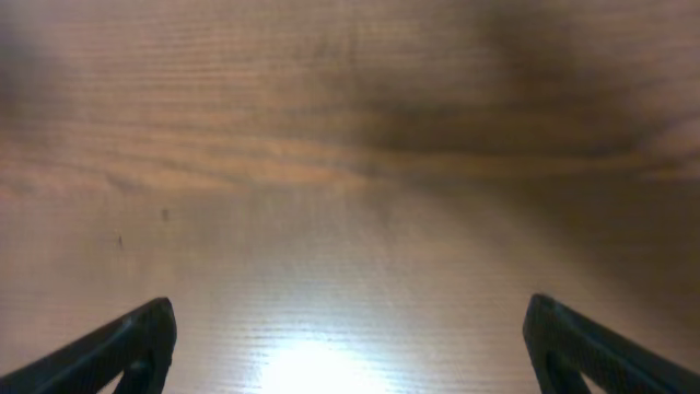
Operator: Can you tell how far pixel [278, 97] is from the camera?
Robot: 245 mm.
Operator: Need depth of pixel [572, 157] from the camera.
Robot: 215 mm.
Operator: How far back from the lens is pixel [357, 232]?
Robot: 227 mm.
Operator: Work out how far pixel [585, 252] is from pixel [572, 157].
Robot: 58 mm.
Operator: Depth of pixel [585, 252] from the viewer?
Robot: 208 mm.
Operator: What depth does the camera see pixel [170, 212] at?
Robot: 245 mm.
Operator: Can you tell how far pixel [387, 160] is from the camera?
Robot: 230 mm.
